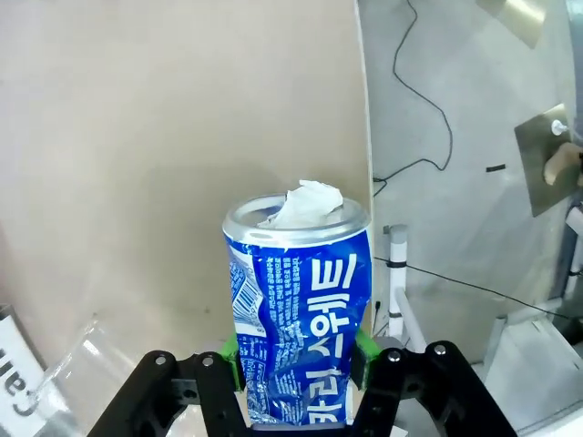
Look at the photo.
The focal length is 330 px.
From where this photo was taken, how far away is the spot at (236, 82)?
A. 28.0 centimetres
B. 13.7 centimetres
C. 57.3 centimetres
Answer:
B
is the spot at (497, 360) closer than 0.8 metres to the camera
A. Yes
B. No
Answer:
B
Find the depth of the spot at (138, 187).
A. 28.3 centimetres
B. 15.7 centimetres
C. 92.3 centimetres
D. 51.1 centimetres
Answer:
B
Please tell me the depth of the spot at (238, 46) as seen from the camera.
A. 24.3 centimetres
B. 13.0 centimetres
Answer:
B
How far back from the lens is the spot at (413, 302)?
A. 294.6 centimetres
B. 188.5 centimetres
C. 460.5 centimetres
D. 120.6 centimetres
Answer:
D
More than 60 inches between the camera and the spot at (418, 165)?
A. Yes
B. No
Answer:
B
